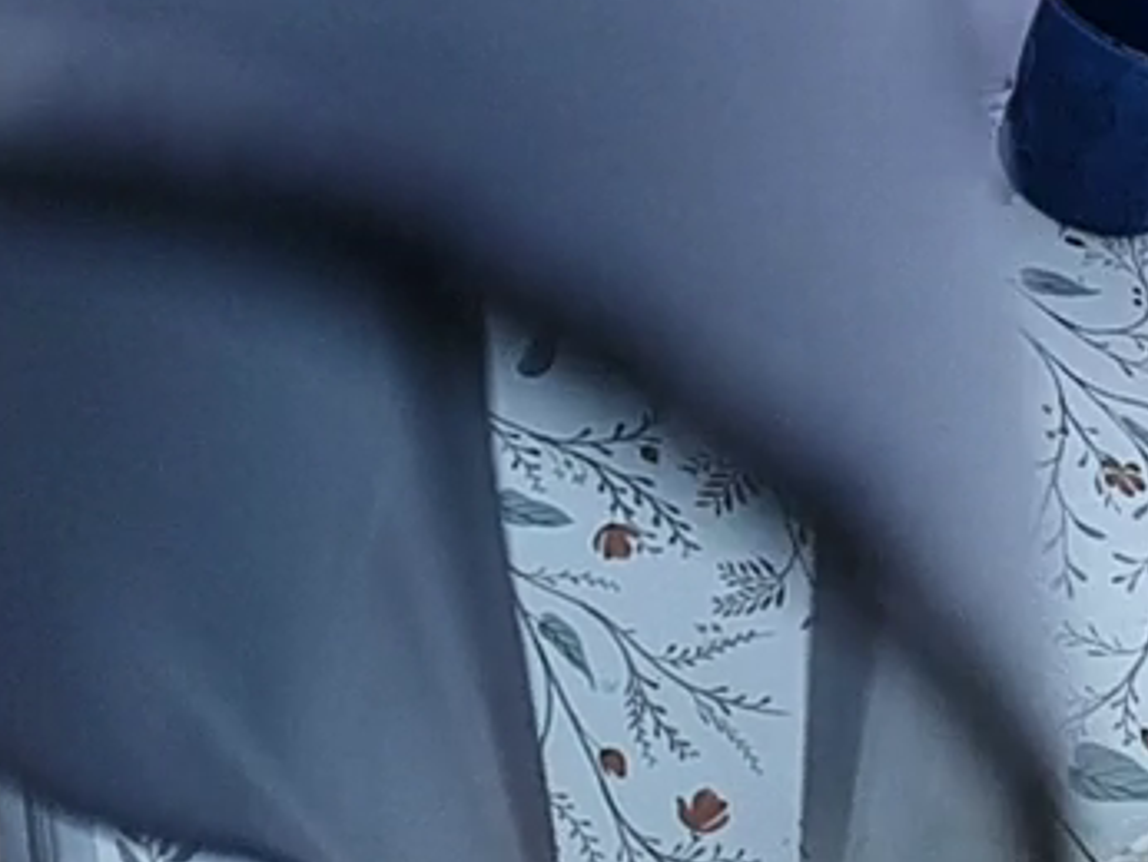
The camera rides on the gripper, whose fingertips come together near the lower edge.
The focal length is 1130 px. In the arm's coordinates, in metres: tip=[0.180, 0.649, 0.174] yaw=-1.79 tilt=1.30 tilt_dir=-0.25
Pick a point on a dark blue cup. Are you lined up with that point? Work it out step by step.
Dark blue cup: at (1126, 87)
Spot straight below the gripper: below the image
Offset right in the image ≈ 0.183 m
Offset up in the image ≈ 0.296 m
Image right, in the arm's axes = (cos(yaw), sin(yaw)) = (cos(-1.79), sin(-1.79)) = (-0.217, -0.976)
Image up, in the arm's axes = (-sin(yaw), cos(yaw)) = (0.976, -0.217)
Move = offset right × image right + offset up × image up = 0.183 × (-0.217, -0.976) + 0.296 × (0.976, -0.217) = (0.249, -0.243) m
Target = tip + move = (0.180, 0.649) + (0.249, -0.243) = (0.429, 0.406) m
Length of the move = √(0.249² + (-0.243)²) = 0.348 m
Lined up (within 0.02 m)? 0.348 ≥ 0.02, so no
